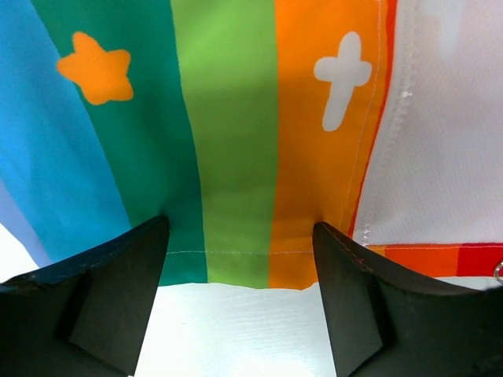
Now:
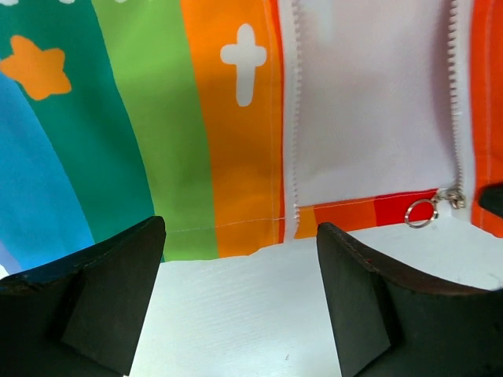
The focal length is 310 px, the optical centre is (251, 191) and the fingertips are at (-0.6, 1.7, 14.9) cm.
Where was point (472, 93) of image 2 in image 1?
out of view
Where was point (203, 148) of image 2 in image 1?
[271, 171]
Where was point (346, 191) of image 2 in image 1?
[429, 234]
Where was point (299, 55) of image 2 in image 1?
[413, 76]
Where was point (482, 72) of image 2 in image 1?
out of view
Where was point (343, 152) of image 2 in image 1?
[435, 191]
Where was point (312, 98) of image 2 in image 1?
[413, 127]
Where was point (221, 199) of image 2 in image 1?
[280, 226]
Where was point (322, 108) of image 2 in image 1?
[423, 140]
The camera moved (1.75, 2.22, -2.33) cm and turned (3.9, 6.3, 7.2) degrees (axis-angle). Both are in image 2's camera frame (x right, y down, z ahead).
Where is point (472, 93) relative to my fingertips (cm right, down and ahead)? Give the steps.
Same point in image 1: out of view, so can't triangulate
Depth ≈ 15.2 cm
Right of the camera ≈ 11.0 cm
Down from the camera ≈ -4.9 cm
Offset = (right, down, depth) − fingertips = (11.0, -4.9, 15.2) − (-0.6, 1.7, 14.9) = (11.6, -6.6, 0.3) cm
Would the fingertips close on that exact spot? no
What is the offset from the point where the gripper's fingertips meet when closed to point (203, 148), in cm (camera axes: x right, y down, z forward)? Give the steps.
Same point in image 1: (271, 171)
Lens distortion: small
Without the rotation = (271, 171) rotated by (-3.9, -6.3, -7.2) degrees = (236, 192)
Disparity in y = 192 − 148 = 44 px
Pixels from centre = 192 − 191 = 1 px
Depth = (focal length × move down − pixels from centre × move ahead) ÷ disparity = (310 × 2.22 − 1 × (-2.33)) ÷ 44 = (688.2 − (-2.33)) ÷ 44 = 690.53 ÷ 44 = 15.7 cm
Right of the camera = (x − centre x) × depth ÷ focal length = (203 − 251) × 15.7 ÷ 310 = -2.4 cm
Down from the camera = (y − centre y) × depth ÷ focal length = (148 − 191) × 15.7 ÷ 310 = -2.2 cm
Offset = (right, down, depth) − fingertips = (-2.4, -2.2, 15.7) − (-0.6, 1.7, 14.9) = (-1.8, -3.9, 0.8) cm
Would the fingertips close on that exact spot? no
